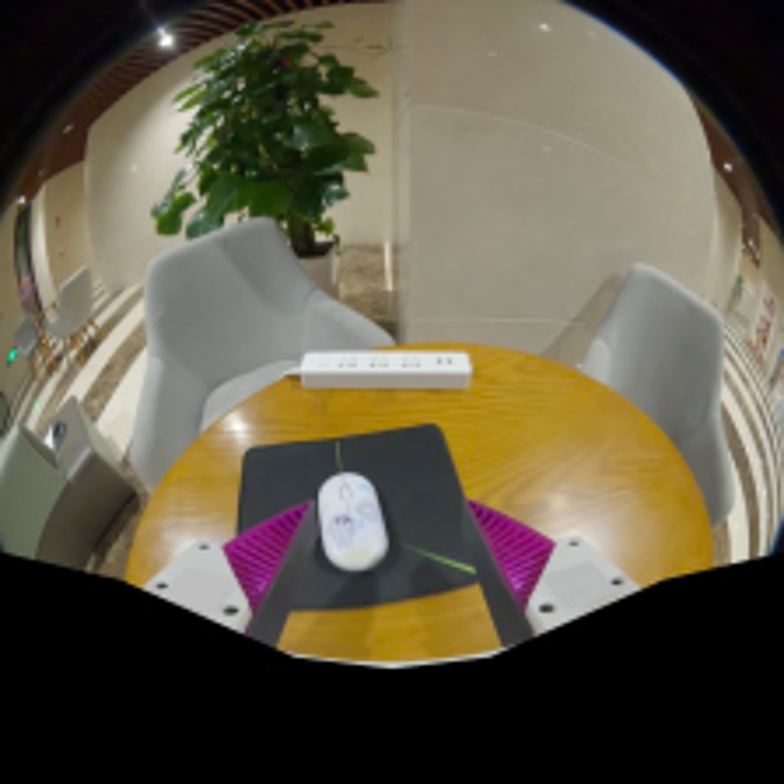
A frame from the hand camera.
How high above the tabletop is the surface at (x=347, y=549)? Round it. The surface at (x=347, y=549) is 3 centimeters above the tabletop.
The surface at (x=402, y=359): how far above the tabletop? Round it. Measured up from the tabletop, the surface at (x=402, y=359) is at 3 centimeters.
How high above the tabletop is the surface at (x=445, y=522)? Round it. Relative to the tabletop, the height of the surface at (x=445, y=522) is 0 centimeters.
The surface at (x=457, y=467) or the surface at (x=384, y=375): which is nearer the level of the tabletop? Of the surface at (x=457, y=467) and the surface at (x=384, y=375), the surface at (x=457, y=467) is lower.
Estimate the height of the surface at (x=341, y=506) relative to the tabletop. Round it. The surface at (x=341, y=506) is 3 centimeters above the tabletop.
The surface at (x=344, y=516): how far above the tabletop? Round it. Relative to the tabletop, the height of the surface at (x=344, y=516) is 3 centimeters.
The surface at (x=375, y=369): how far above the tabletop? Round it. The surface at (x=375, y=369) is 3 centimeters above the tabletop.
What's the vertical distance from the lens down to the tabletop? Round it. The lens's height over the tabletop is 30 centimeters.
